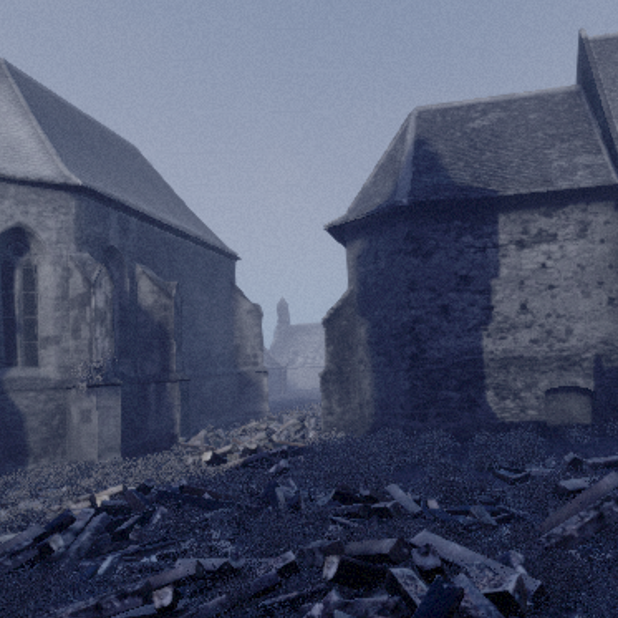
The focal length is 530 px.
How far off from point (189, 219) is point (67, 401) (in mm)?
10489

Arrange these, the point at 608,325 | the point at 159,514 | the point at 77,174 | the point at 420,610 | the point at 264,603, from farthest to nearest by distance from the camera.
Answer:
the point at 77,174 > the point at 608,325 > the point at 159,514 > the point at 264,603 > the point at 420,610

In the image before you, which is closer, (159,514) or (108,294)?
(159,514)

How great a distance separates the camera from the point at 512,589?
382 centimetres

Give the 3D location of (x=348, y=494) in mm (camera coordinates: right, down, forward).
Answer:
(647, 2871, 8069)

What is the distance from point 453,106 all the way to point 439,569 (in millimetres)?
18043

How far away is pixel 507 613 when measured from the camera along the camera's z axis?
3.84 meters

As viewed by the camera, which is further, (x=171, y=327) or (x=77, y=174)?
(x=171, y=327)

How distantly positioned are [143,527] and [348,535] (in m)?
3.38

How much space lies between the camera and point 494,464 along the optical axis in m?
10.6

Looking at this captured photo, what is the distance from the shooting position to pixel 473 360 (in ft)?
48.7

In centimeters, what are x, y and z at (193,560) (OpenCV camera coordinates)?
(-120, 269, 579)

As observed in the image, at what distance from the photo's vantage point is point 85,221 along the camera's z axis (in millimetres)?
15800

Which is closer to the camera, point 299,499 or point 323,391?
point 299,499

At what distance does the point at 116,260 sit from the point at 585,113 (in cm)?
1566

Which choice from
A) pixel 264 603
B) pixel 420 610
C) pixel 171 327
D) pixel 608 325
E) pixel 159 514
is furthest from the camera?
pixel 171 327

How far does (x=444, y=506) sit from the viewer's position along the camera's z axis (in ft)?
25.8

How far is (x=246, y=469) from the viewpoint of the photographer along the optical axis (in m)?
11.3

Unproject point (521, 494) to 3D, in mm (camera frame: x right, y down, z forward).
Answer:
(3127, 2734, 7339)

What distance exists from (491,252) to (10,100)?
1451 cm

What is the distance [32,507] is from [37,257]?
7.75 metres

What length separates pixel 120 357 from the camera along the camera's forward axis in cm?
1696
